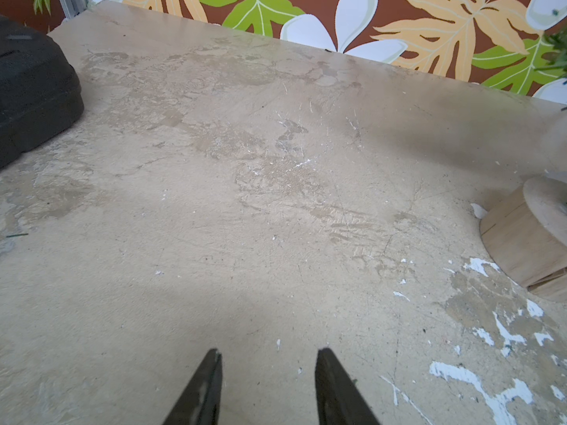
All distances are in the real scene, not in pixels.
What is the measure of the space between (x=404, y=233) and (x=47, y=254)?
0.948 feet

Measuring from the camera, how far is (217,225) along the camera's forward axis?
21.7cm

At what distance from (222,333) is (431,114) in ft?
1.357

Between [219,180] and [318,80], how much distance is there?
251 millimetres

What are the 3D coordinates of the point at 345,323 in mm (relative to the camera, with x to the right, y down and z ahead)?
(44, 74, 190)

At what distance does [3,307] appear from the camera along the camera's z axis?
0.151 meters

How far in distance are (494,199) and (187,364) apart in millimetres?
348

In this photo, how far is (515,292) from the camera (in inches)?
9.35

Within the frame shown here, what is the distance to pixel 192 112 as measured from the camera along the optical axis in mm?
302

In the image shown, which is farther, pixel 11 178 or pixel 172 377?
pixel 11 178

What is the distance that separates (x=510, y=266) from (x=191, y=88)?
1.264 feet

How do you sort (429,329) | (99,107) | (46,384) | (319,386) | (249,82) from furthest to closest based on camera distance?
(249,82), (99,107), (429,329), (46,384), (319,386)

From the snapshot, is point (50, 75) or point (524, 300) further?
point (524, 300)

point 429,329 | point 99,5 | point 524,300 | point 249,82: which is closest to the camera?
point 429,329

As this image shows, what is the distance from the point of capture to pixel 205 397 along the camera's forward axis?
70 millimetres

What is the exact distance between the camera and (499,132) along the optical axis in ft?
1.350

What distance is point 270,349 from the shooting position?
17.0 centimetres

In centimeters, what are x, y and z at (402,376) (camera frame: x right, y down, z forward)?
(7.8, 10.2, 17.7)

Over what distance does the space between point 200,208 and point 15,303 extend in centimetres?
13.1

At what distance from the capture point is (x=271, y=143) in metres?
0.296

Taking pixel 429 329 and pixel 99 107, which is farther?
pixel 99 107

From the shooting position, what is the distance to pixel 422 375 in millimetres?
180

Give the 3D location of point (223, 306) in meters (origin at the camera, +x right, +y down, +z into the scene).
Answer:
(-0.042, 0.061, 0.179)
